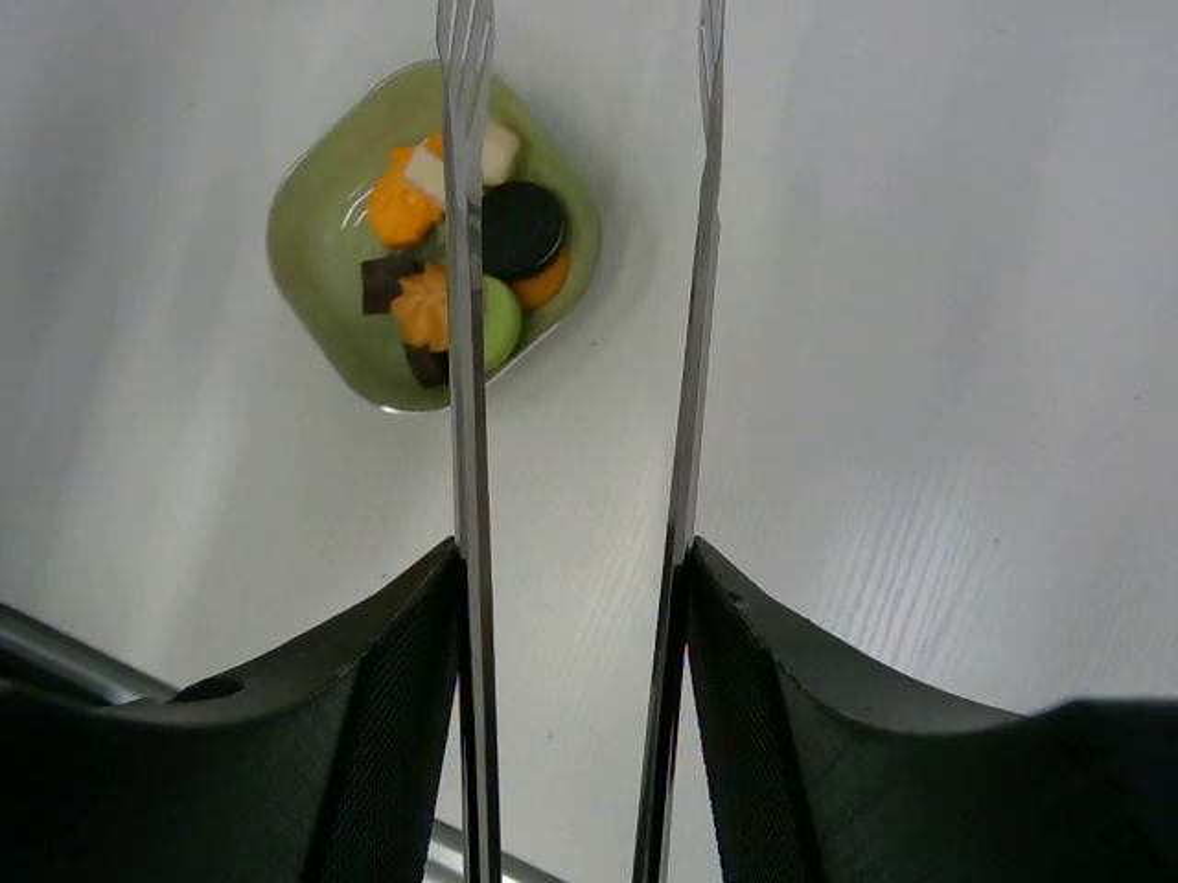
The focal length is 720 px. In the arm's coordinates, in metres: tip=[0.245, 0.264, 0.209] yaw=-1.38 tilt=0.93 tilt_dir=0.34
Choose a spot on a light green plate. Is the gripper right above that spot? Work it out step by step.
Light green plate: pixel (321, 238)
Going straight down, the gripper lands at: (652, 508)
Offset right in the picture ≈ -0.165 m
Offset up in the picture ≈ 0.133 m
Picture right, in the arm's axes = (cos(yaw), sin(yaw)) = (cos(-1.38), sin(-1.38)) = (0.190, -0.982)
Picture up, in the arm's axes = (-sin(yaw), cos(yaw)) = (0.982, 0.190)
Move = offset right × picture right + offset up × picture up = -0.165 × (0.190, -0.982) + 0.133 × (0.982, 0.190) = (0.099, 0.187) m
Goal = tip + move = (0.245, 0.264) + (0.099, 0.187) = (0.344, 0.451) m
Distance to move = √(0.099² + 0.187²) = 0.212 m
Lined up (within 0.02 m)? 0.212 ≥ 0.02, so no
